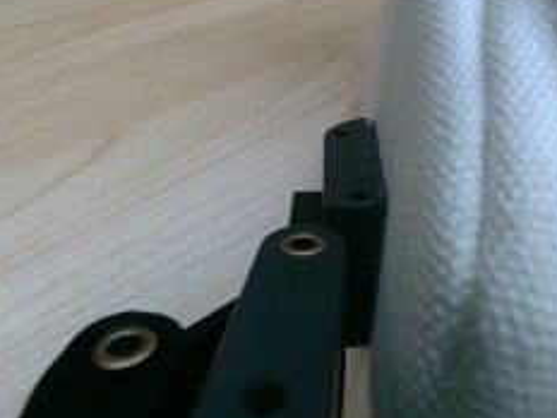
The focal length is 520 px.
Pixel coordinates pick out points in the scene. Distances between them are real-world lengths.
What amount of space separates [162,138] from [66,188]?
38 mm

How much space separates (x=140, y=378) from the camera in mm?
61

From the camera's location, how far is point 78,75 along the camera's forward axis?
0.216 m

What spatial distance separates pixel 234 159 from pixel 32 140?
70 mm

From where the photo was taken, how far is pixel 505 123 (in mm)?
66

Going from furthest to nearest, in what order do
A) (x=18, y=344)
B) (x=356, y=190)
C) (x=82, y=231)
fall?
1. (x=82, y=231)
2. (x=18, y=344)
3. (x=356, y=190)

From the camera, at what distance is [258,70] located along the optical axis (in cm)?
23.2

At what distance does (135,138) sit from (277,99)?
6.0cm

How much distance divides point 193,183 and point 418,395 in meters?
0.140

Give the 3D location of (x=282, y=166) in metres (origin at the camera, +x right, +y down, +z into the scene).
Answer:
(0.002, -0.017, 0.206)

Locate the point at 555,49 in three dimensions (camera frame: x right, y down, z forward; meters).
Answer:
(0.038, -0.022, 0.066)

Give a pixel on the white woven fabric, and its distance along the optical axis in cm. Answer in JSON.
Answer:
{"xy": [526, 190], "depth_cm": 6.2}

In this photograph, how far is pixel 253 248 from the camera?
0.184 meters

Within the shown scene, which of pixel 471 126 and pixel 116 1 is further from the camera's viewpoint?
pixel 116 1

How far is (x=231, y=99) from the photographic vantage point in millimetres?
220

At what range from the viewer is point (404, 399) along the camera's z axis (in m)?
0.071

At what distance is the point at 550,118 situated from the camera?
0.209ft

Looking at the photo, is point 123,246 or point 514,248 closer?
point 514,248
